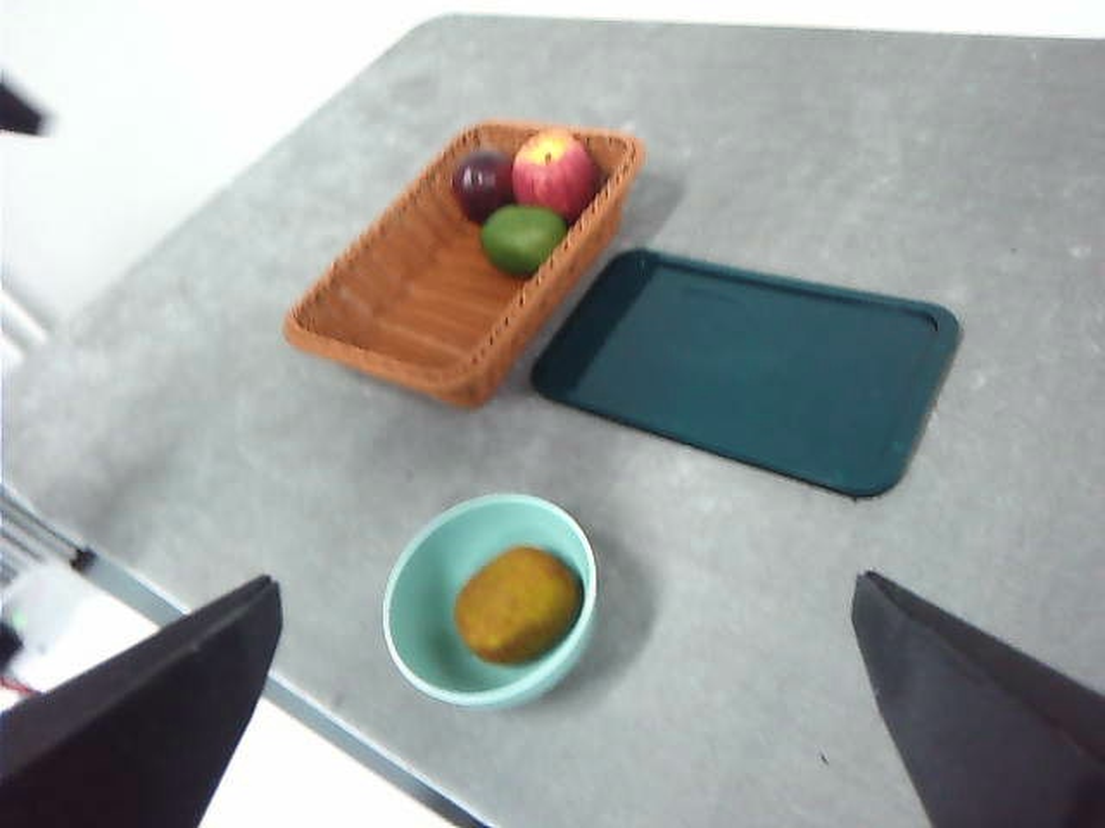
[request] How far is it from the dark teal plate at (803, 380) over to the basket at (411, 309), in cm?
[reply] approximately 32.7 cm
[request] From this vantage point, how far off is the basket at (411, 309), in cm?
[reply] approximately 65.8 cm
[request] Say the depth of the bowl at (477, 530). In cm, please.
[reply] approximately 46.9 cm
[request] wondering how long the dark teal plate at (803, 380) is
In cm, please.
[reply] approximately 26.4 cm
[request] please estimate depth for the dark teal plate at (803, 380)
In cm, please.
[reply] approximately 52.2 cm
